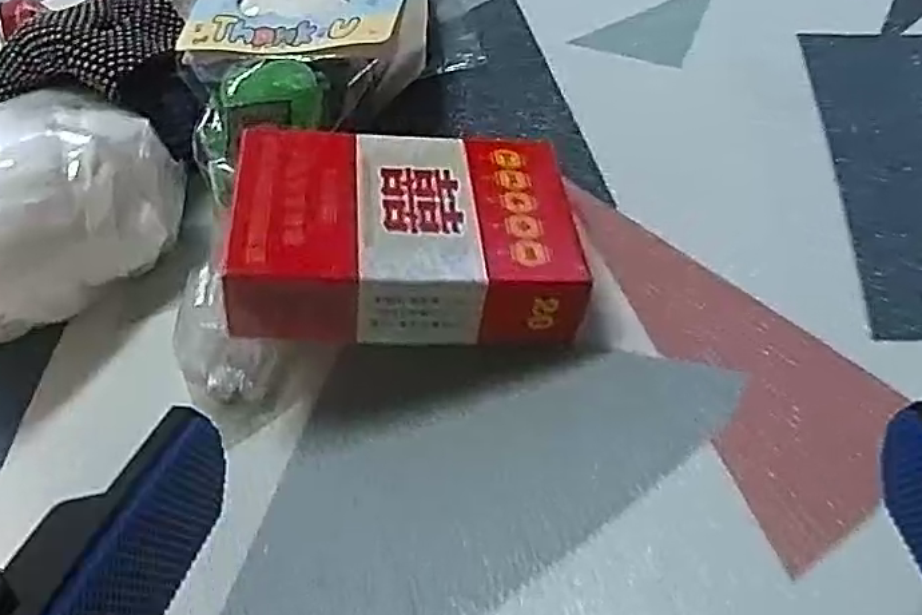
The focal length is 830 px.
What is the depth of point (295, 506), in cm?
18.5
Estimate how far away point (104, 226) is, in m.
0.224
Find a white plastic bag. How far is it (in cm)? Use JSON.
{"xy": [46, 195], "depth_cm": 21.0}
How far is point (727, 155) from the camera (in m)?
0.254
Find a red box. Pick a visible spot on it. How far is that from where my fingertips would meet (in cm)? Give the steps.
Where the fingertips would meet: pixel (563, 414), depth ≈ 12.9 cm
Red box: pixel (357, 238), depth ≈ 19.0 cm
Forward = object depth − fingertip depth = 19.0 − 12.9 = 6.1 cm
Right of the fingertips ≈ -4.8 cm
Down from the fingertips ≈ -2.4 cm
Total distance = √(forward² + right² + down²) = √(6.1² + (-4.8)² + (-2.4)²) = 8.1 cm
